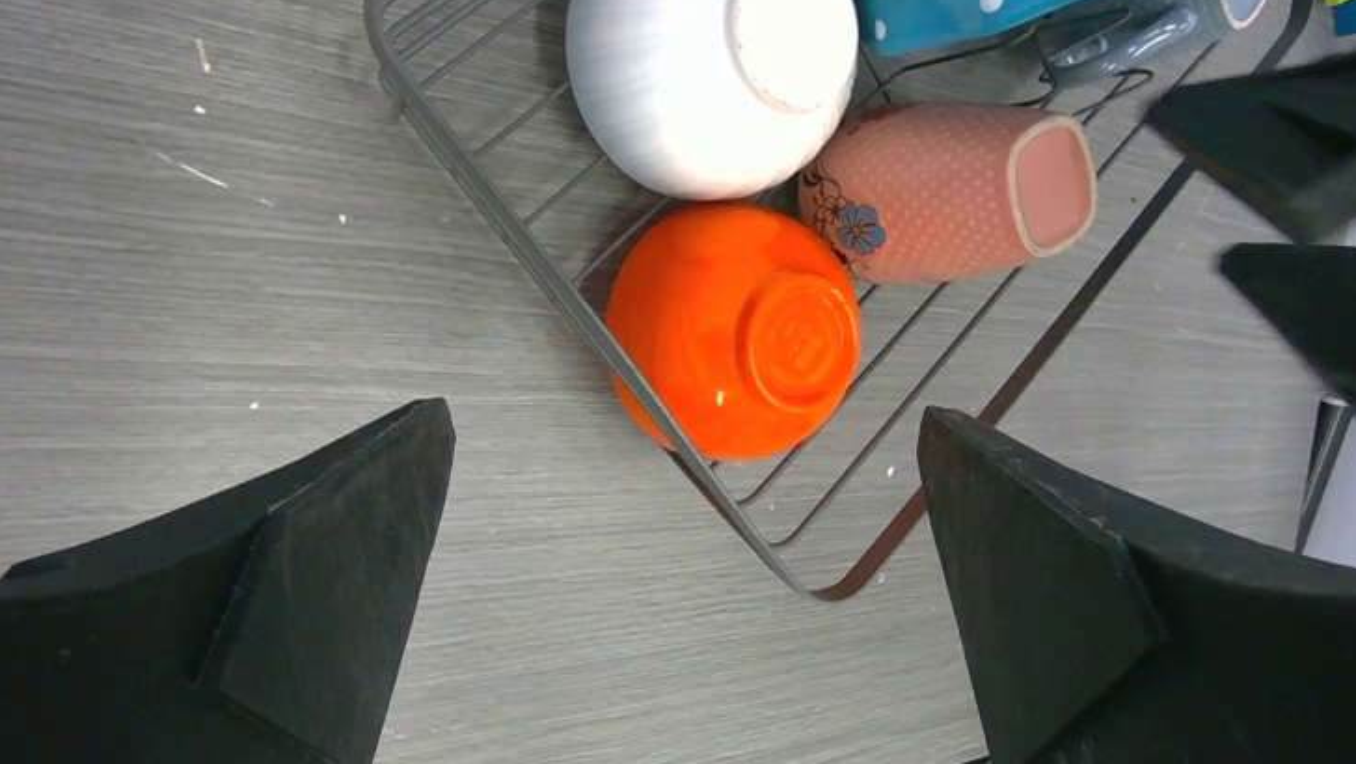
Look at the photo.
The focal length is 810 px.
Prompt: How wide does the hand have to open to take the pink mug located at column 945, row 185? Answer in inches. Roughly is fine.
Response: 3 inches.

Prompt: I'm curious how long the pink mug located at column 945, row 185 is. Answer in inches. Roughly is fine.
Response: 5 inches.

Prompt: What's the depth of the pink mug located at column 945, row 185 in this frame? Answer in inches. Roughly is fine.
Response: 12 inches.

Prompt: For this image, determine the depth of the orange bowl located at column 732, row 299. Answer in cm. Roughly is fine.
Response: 29 centimetres.

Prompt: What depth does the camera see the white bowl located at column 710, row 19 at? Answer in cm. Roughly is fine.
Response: 27 centimetres.

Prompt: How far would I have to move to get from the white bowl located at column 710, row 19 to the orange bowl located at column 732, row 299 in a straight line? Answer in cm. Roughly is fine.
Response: 10 centimetres.

